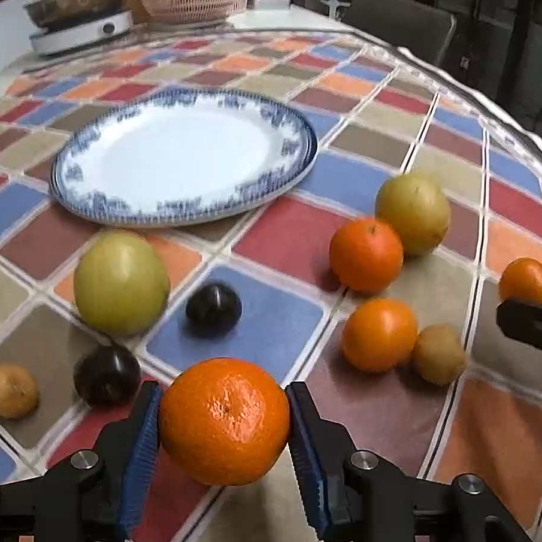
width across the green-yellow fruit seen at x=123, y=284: 46 mm
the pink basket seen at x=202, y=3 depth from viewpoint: 581 mm
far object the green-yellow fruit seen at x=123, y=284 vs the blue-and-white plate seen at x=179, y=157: The blue-and-white plate
